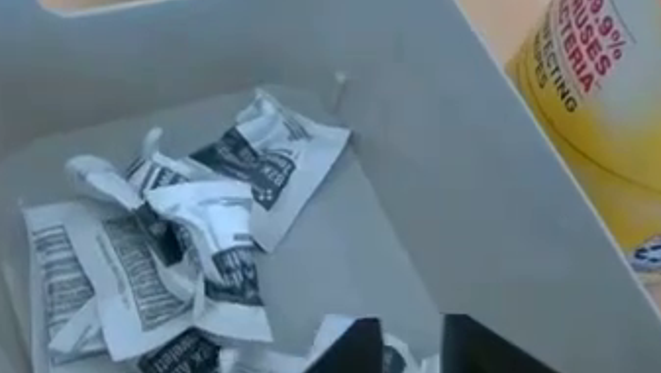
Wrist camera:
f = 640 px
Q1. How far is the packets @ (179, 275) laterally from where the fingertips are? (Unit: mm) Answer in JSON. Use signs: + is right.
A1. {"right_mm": -59}

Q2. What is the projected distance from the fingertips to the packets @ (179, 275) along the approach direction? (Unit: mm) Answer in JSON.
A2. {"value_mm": 67}

